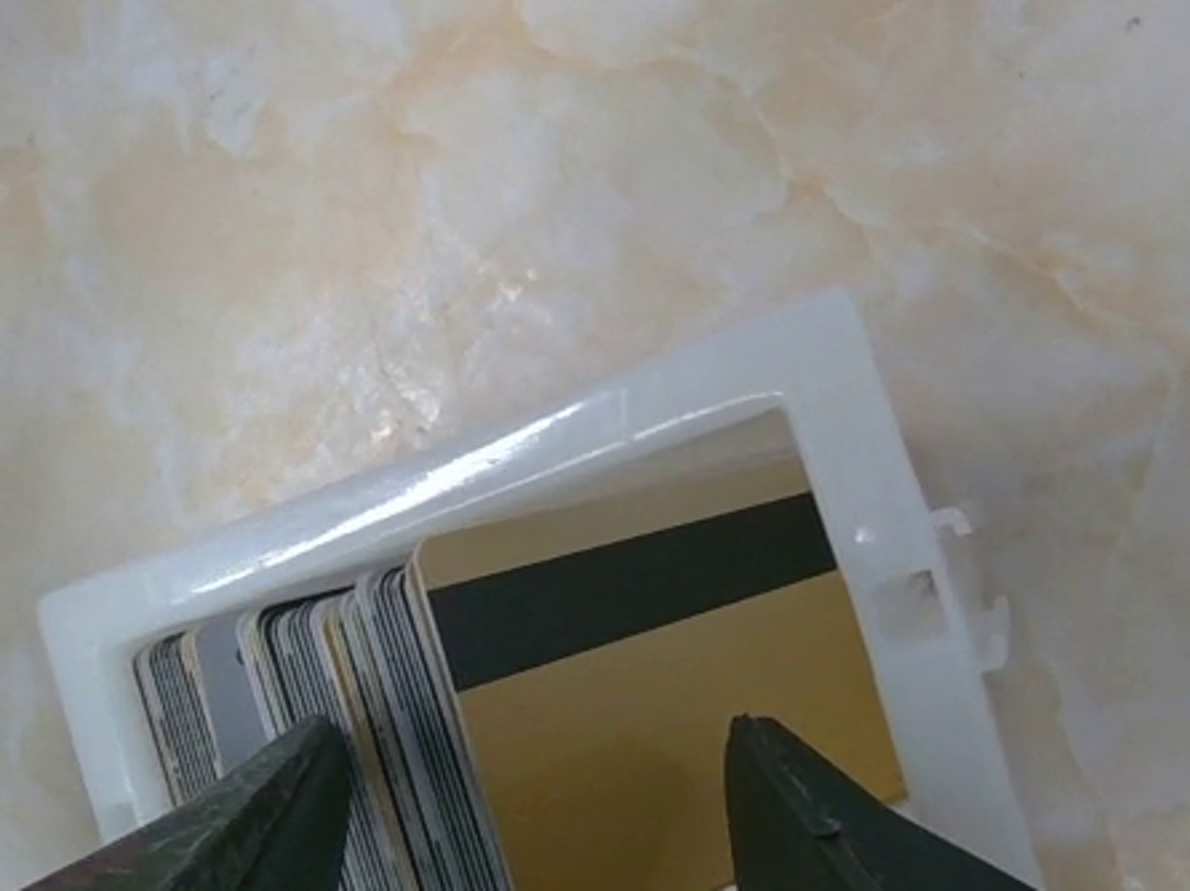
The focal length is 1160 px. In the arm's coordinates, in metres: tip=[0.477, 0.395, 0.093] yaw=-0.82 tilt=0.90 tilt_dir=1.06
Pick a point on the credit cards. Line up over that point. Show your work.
Credit cards: pixel (617, 742)
Spot straight below the gripper: (541, 734)
Gap right in the image ≈ 0.010 m
Gap up in the image ≈ -0.001 m
Image right, in the arm's axes = (cos(yaw), sin(yaw)) = (cos(-0.82), sin(-0.82)) = (0.682, -0.731)
Image up, in the arm's axes = (-sin(yaw), cos(yaw)) = (0.731, 0.682)
Move = gap right × image right + gap up × image up = 0.010 × (0.682, -0.731) + (-0.001) × (0.731, 0.682) = (0.006, -0.008) m
New position = tip + move = (0.477, 0.395) + (0.006, -0.008) = (0.483, 0.387) m
Distance to move = √(0.006² + (-0.008)²) = 0.010 m
Lined up before the move (within 0.02 m)? 0.010 < 0.02, so yes
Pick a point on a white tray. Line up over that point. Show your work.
White tray: pixel (198, 582)
Spot straight below the gripper: (541, 734)
Gap right in the image ≈ -0.047 m
Gap up in the image ≈ 0.019 m
Image right, in the arm's axes = (cos(yaw), sin(yaw)) = (cos(-0.82), sin(-0.82)) = (0.682, -0.731)
Image up, in the arm's axes = (-sin(yaw), cos(yaw)) = (0.731, 0.682)
Move = gap right × image right + gap up × image up = -0.047 × (0.682, -0.731) + 0.019 × (0.731, 0.682) = (-0.018, 0.047) m
New position = tip + move = (0.477, 0.395) + (-0.018, 0.047) = (0.459, 0.442) m
Distance to move = √((-0.018)² + 0.047²) = 0.050 m
Lined up before the move (within 0.02 m)? 0.050 ≥ 0.02, so no
